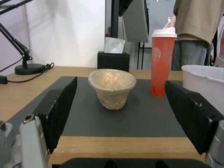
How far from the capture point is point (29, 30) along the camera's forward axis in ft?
2.583

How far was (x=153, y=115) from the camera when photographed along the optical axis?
0.333 meters

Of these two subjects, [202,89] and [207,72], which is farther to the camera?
[207,72]

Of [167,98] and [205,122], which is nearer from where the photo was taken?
[205,122]

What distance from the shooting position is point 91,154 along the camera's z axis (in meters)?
0.228

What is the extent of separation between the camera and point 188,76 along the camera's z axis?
0.376 meters

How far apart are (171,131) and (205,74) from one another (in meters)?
0.320

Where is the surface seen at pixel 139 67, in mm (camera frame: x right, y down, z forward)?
(729, -333, 2925)

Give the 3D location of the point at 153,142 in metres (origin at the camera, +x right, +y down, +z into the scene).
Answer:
(0.095, 0.097, 0.252)

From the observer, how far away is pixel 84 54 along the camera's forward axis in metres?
0.828

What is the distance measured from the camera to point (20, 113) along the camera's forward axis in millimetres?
313

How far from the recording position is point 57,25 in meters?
0.786

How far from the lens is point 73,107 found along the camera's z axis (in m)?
0.359

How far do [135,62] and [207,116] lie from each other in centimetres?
297.7

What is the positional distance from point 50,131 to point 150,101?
1.219 ft

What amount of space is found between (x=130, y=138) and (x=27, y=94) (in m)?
0.395

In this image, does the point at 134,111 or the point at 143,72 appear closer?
the point at 134,111
